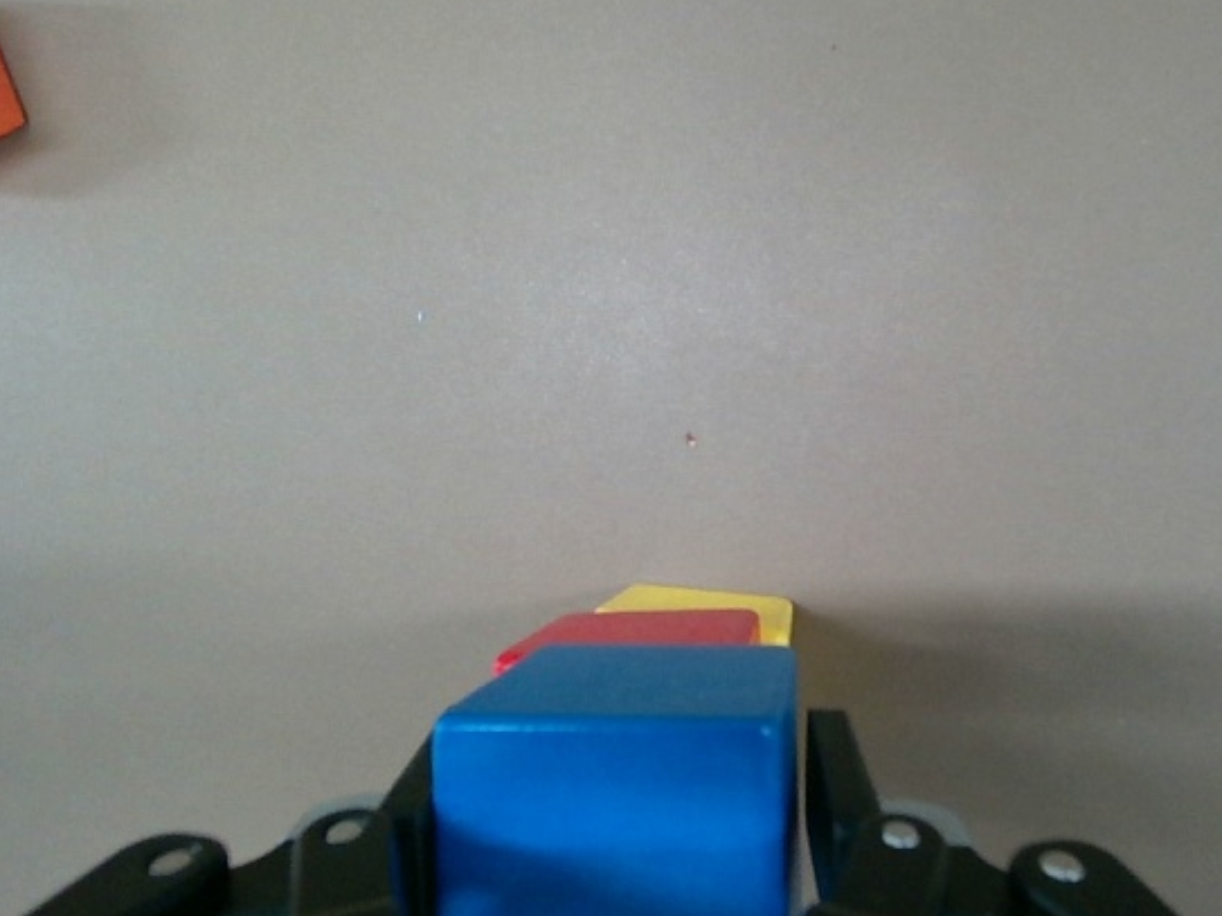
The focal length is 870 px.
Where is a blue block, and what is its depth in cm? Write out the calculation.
Location: (613, 784)
Endpoints: (435, 810), (793, 810)
Apparent span = 793 - 435 = 358 px
Real span: about 4.9 cm
Distance from the camera = focal length * real span / apparent span = 870 * 4.9 / 358 = 11.9 cm
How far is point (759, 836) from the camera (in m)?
0.114
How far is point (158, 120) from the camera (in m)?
0.290
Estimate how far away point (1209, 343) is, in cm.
24.7
